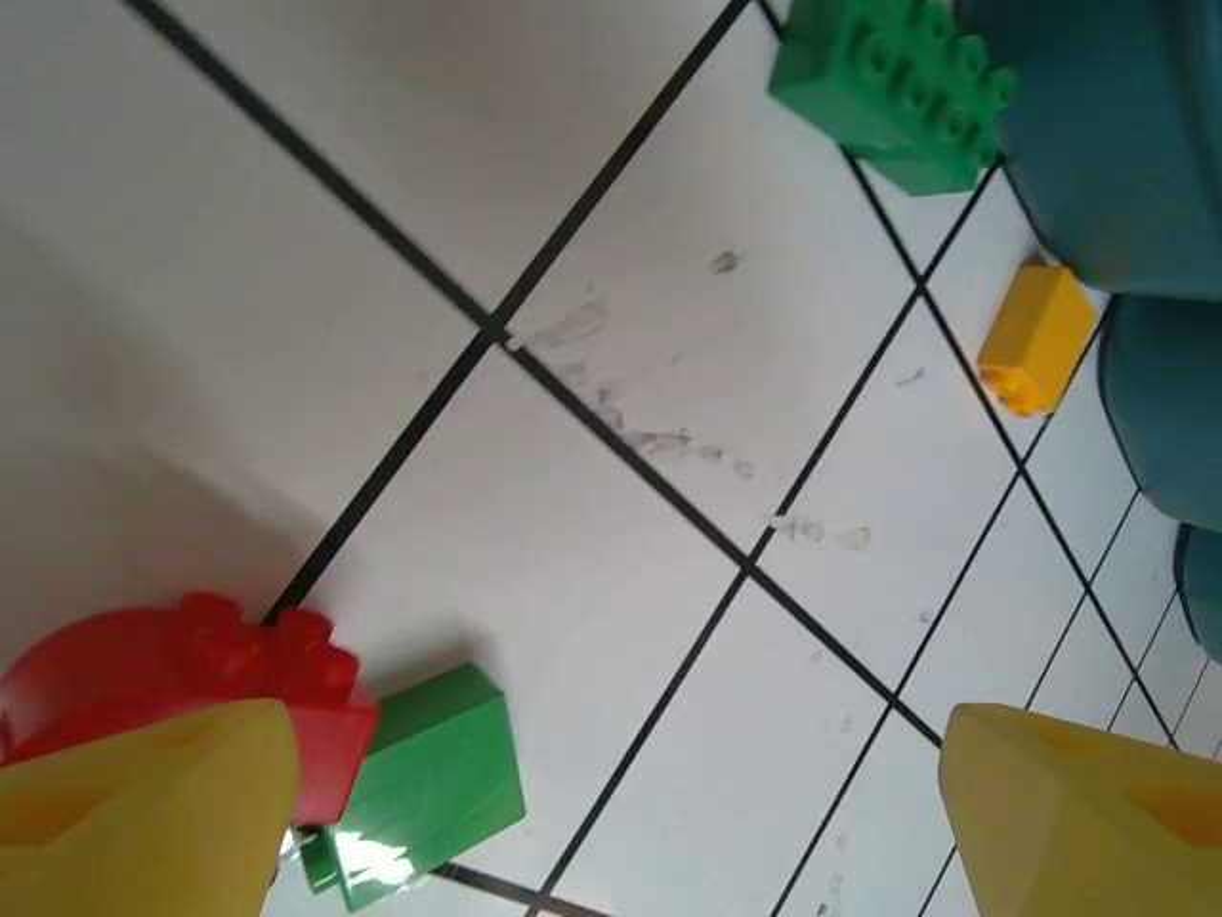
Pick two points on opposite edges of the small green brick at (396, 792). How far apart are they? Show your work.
Actual size ≈ 4.0 cm
Edges: (318, 837), (510, 727)
Size in the image = √((510 − 318)² + (837 − 727)²) = 221 px
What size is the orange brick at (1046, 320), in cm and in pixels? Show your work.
Actual size ≈ 4.8 cm
Edges: (1004, 407), (1070, 271)
Size in the image = √((1070 − 1004)² + (407 − 271)²) = 151 px
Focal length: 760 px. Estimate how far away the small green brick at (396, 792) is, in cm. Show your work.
Depth = focal length × actual size ÷ size in the image = 760 × 4.0 ÷ 221 = 13.8 cm
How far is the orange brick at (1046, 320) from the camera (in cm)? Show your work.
Depth = focal length × actual size ÷ size in the image = 760 × 4.8 ÷ 151 = 24.2 cm
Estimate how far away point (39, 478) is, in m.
0.113
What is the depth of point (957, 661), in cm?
28.4
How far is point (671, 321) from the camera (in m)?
0.175
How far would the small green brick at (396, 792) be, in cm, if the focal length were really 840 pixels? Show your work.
Depth = focal length × actual size ÷ size in the image = 840 × 4.0 ÷ 221 = 15.2 cm
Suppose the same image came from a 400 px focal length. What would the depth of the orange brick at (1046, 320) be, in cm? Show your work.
Depth = focal length × actual size ÷ size in the image = 400 × 4.8 ÷ 151 = 12.7 cm
